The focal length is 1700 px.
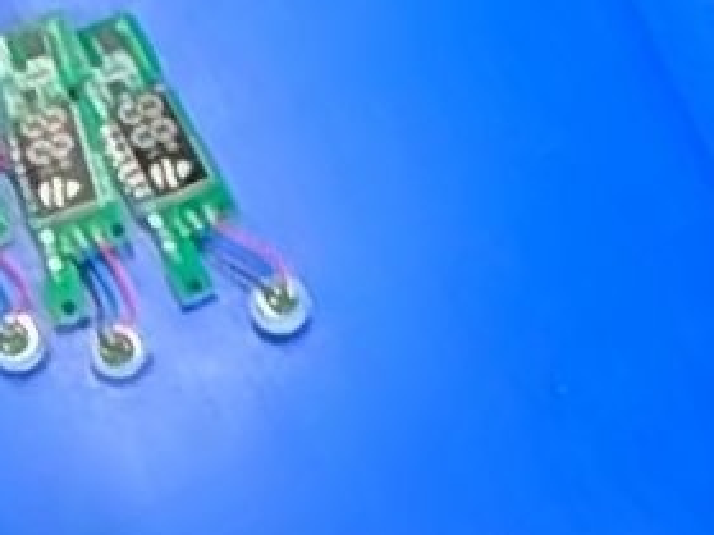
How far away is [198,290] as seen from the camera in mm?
227

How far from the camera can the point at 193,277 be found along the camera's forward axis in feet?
0.743

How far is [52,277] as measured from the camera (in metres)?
0.225

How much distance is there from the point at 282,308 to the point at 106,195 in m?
0.028

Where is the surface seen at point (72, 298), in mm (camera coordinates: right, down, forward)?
(-38, 4, 225)

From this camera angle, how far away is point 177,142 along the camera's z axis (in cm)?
23.0

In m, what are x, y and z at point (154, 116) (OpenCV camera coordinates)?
(-0.028, -0.021, 0.231)

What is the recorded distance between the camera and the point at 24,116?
229 millimetres

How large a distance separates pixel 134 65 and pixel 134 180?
0.018m

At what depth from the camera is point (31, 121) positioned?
229mm

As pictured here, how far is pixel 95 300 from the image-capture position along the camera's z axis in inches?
8.90

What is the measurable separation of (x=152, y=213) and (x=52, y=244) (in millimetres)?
14

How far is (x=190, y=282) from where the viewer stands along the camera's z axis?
22.6 cm

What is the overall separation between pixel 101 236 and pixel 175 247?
1.0 cm

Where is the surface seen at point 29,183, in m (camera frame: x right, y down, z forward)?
(-0.044, -0.011, 0.226)

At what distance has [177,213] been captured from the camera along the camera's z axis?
228 mm
